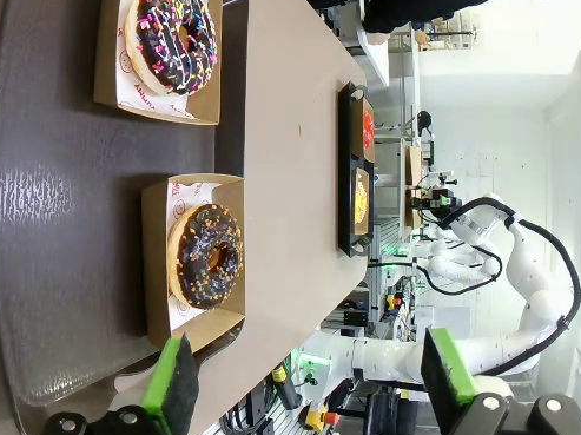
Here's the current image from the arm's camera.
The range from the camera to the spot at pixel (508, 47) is 393.6 cm.
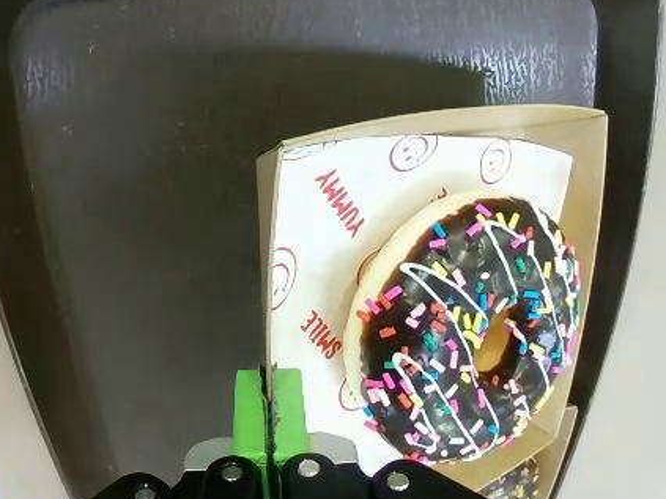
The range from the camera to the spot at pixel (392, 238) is 15.6 cm.
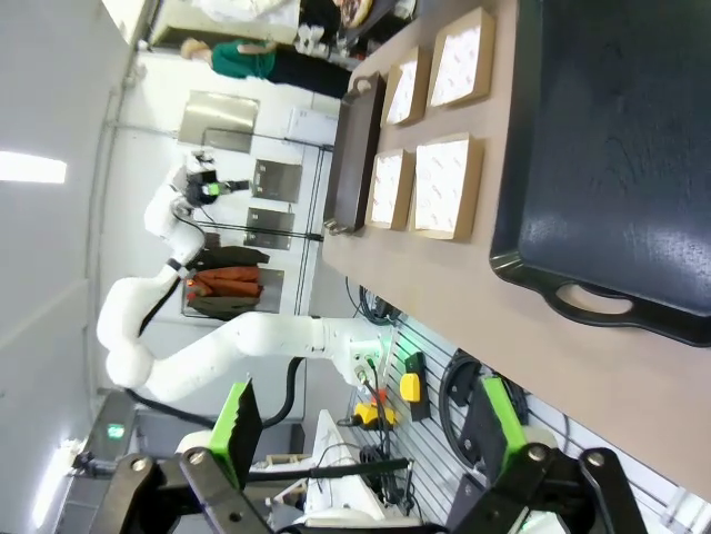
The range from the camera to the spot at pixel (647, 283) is 27.0 cm.
